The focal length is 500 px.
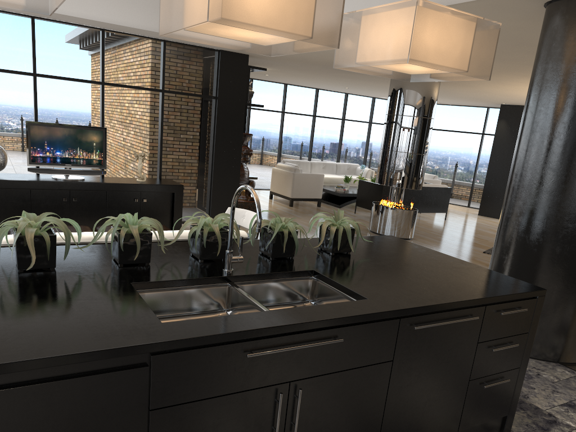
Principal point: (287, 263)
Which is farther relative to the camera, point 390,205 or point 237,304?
point 390,205

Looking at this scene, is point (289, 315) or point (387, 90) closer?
point (289, 315)

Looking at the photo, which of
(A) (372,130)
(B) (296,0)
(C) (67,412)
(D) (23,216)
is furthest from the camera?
(A) (372,130)

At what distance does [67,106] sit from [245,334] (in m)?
6.44

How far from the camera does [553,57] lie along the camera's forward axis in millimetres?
3395

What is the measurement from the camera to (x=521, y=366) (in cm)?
263

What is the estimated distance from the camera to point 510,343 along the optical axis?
2.51m

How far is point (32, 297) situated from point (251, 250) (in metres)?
1.19

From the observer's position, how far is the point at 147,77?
730 centimetres

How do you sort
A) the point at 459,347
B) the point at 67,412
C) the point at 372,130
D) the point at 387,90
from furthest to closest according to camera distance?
the point at 372,130
the point at 387,90
the point at 459,347
the point at 67,412

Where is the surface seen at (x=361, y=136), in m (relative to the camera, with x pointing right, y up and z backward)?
(2.16, 3.69, -14.47)

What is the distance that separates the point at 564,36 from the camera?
333 centimetres

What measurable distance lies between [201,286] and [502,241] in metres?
2.63

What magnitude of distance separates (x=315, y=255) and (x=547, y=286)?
1.98 m

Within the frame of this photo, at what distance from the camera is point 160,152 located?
7644 mm

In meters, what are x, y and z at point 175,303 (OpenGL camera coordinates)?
(-0.48, -0.17, -2.12)

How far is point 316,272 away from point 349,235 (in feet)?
1.37

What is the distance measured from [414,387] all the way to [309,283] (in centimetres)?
69

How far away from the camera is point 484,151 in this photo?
44.7 ft

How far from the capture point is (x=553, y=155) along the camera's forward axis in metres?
3.47

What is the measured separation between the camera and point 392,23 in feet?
7.11

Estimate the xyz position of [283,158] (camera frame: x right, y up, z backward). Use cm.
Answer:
(-11, 282, -1336)

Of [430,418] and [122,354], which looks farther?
[430,418]
